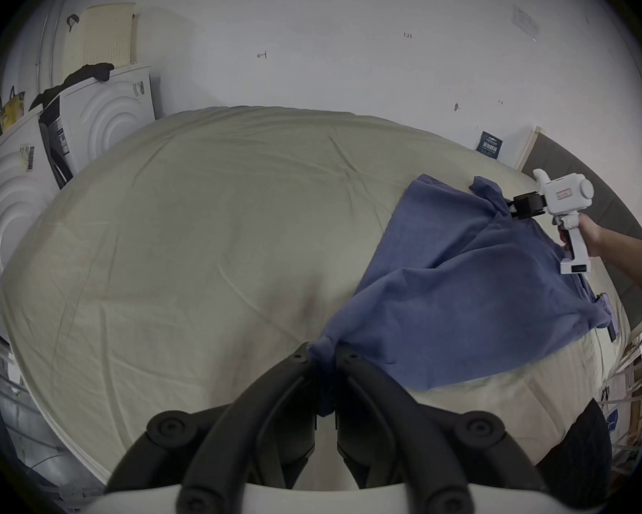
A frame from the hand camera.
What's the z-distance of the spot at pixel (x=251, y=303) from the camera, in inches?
around 6.8 in

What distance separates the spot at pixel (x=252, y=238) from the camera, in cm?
around 22.1 cm

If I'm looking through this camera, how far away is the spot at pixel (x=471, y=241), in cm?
around 23.5 cm

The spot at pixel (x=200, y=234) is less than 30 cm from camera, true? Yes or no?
yes

